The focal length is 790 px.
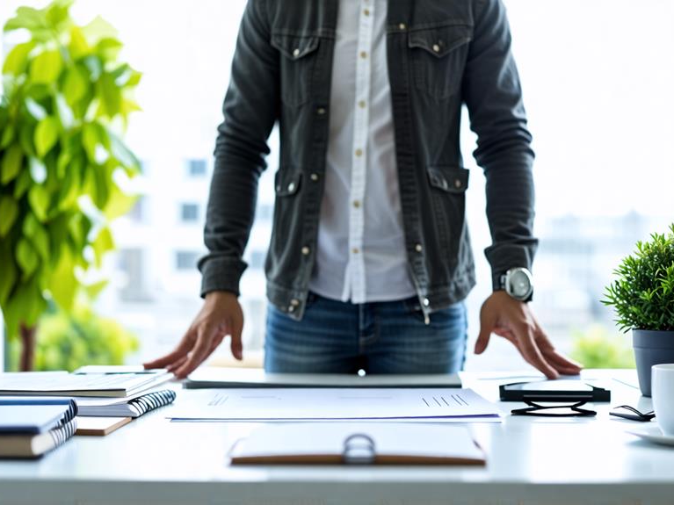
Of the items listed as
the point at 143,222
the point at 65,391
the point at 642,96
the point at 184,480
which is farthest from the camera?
the point at 143,222

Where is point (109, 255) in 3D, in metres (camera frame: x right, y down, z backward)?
(-0.87, 0.01, -3.02)

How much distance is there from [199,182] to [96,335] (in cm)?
100

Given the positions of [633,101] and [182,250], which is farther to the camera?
[182,250]

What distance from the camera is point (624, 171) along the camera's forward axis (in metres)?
3.08

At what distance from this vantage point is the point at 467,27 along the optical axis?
4.83ft

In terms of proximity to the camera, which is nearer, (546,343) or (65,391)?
(65,391)

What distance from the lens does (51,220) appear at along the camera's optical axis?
2.66 metres

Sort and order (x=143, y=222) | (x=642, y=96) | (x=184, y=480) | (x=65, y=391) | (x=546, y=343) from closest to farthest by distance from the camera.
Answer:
(x=184, y=480)
(x=65, y=391)
(x=546, y=343)
(x=642, y=96)
(x=143, y=222)

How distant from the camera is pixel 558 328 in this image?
4243 millimetres

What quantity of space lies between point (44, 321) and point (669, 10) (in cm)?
315

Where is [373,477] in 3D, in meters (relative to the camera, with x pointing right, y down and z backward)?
(0.03, 0.19, -0.66)

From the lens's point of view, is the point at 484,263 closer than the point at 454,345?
No

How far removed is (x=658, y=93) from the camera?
2.93 metres

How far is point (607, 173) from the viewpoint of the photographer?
3.09 m

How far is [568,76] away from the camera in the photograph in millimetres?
3047

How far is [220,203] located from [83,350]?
2.64 metres

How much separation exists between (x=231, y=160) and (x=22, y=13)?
1481 mm

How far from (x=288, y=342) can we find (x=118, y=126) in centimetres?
164

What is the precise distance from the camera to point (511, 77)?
149cm

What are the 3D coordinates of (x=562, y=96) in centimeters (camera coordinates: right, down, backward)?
(88, -61, -305)

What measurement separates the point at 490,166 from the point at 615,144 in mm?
1824

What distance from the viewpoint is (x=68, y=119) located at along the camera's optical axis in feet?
8.64
